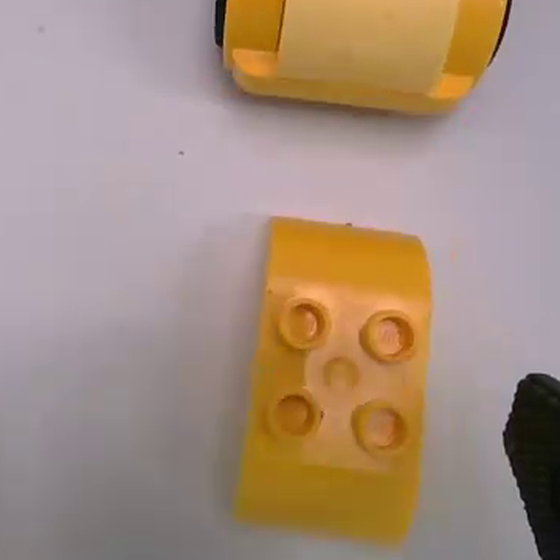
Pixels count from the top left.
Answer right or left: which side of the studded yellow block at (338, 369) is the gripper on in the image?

left

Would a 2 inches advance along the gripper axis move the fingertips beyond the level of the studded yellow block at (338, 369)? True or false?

true

